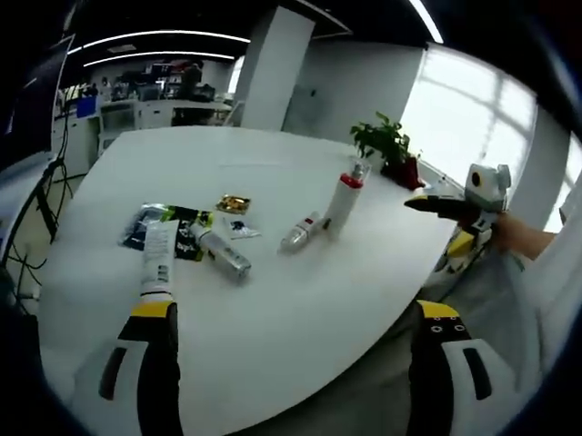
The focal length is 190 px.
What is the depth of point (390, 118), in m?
2.166
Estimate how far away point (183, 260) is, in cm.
24.2
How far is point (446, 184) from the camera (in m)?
1.187
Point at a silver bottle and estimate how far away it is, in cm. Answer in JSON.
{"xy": [223, 253], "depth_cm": 24.1}
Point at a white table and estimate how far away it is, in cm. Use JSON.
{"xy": [273, 318], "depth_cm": 21.5}
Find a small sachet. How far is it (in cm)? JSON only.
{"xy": [241, 227], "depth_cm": 33.6}
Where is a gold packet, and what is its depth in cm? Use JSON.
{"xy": [235, 204], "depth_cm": 38.7}
